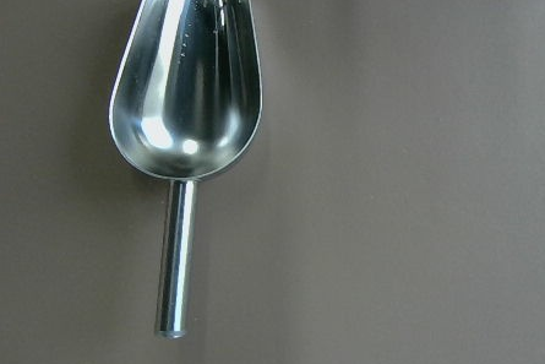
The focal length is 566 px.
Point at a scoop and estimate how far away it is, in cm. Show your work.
Position in the image: (189, 86)
Edges: (110, 130), (227, 167)
Apparent span = √((227 − 110)² + (167 − 130)²) = 123 px
True span ≈ 7.6 cm
Distance = focal length × true span ÷ apparent span = 566 × 7.6 ÷ 123 = 35.0 cm
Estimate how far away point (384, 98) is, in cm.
39.6
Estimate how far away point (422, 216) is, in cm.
39.1
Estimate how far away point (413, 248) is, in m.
0.390
